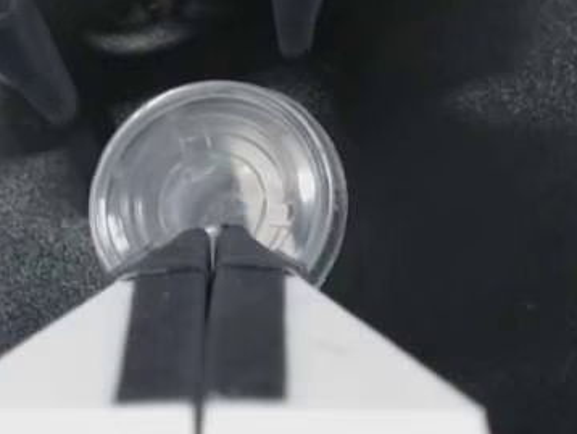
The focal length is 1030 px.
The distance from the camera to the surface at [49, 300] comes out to 21.7 cm.
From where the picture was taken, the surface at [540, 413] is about 19.9 cm away.
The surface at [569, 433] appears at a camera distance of 19.7 cm.
